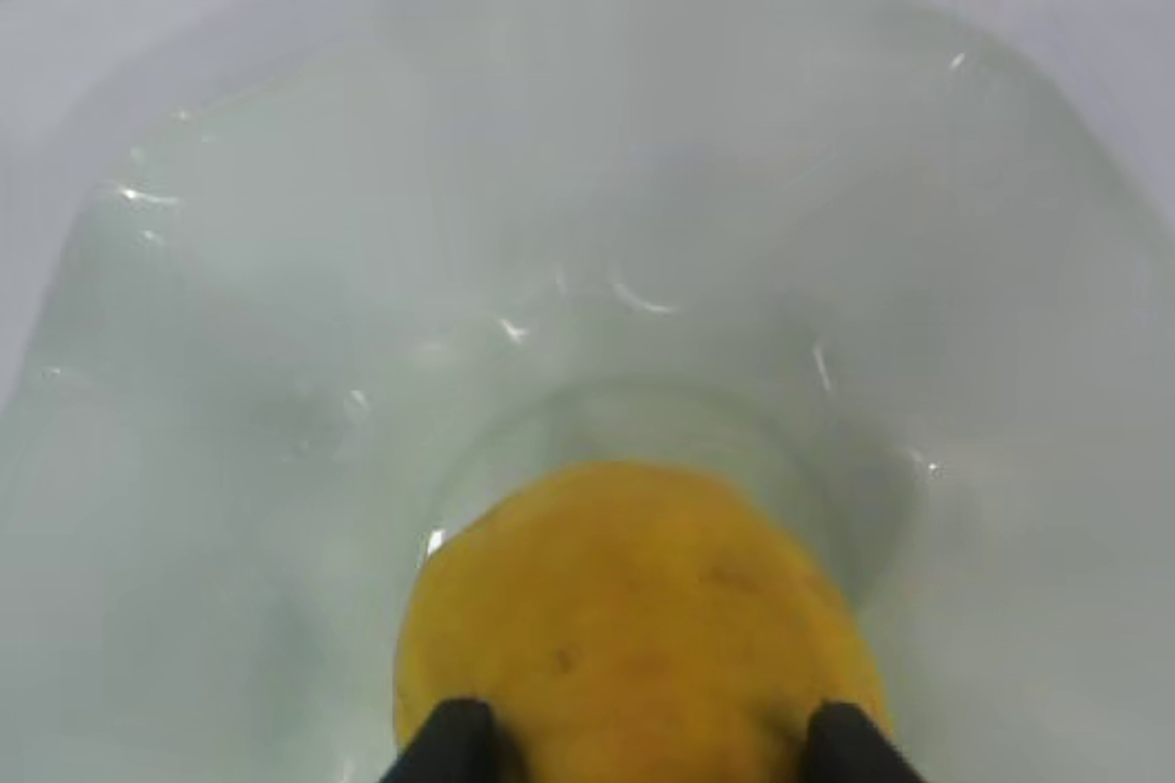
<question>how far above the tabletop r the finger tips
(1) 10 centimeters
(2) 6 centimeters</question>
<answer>1</answer>
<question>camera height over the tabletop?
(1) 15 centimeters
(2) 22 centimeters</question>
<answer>2</answer>
